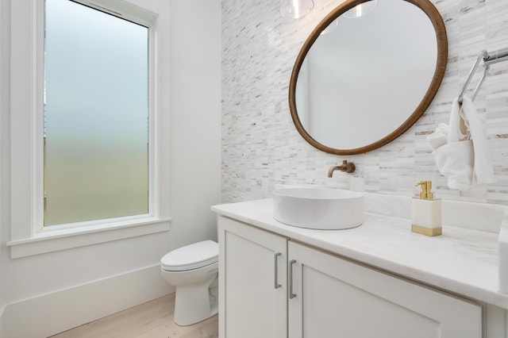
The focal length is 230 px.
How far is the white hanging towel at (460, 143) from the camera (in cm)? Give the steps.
Edge pixels: (455, 99), (481, 185)
Physical span ≈ 23.9 cm
Span in the image = √((481 - 455)² + (185 - 99)²) = 90 px
Depth = focal length · physical span / span in the image = 230 · 23.9 / 90 = 61.1 cm
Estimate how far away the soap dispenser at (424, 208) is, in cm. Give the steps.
Edge pixels: (426, 180), (426, 235)
Physical span ≈ 17.4 cm
Span in the image = 235 - 180 = 55 px
Depth = focal length · physical span / span in the image = 230 · 17.4 / 55 = 72.8 cm
